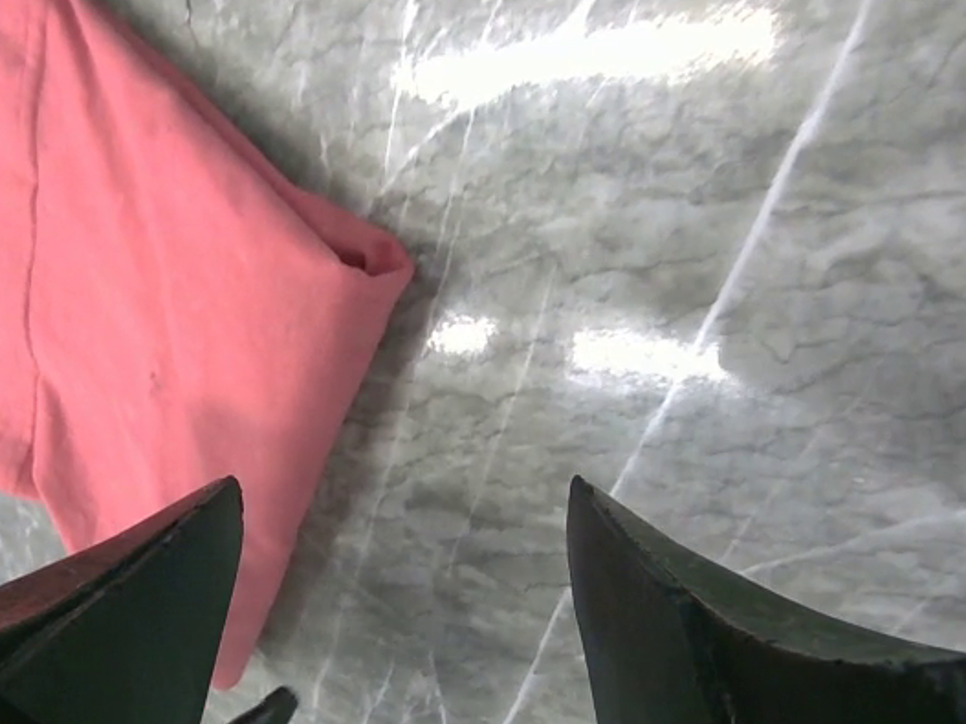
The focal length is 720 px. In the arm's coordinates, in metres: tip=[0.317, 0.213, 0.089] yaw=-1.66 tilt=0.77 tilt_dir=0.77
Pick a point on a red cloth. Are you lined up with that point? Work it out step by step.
Red cloth: pixel (169, 312)
Where the gripper would land, going straight down: (568, 387)
Gap right in the image ~ -0.142 m
Gap up in the image ~ 0.006 m
Image right, in the arm's axes = (cos(yaw), sin(yaw)) = (cos(-1.66), sin(-1.66)) = (-0.089, -0.996)
Image up, in the arm's axes = (-sin(yaw), cos(yaw)) = (0.996, -0.089)
Move = gap right * image right + gap up * image up = -0.142 * (-0.089, -0.996) + 0.006 * (0.996, -0.089) = (0.019, 0.141) m
New position = tip + move = (0.317, 0.213) + (0.019, 0.141) = (0.336, 0.354) m
Distance to move = sqrt(0.019**2 + 0.141**2) = 0.142 m
Lined up (within 0.02 m)? 0.142 >= 0.02, so no
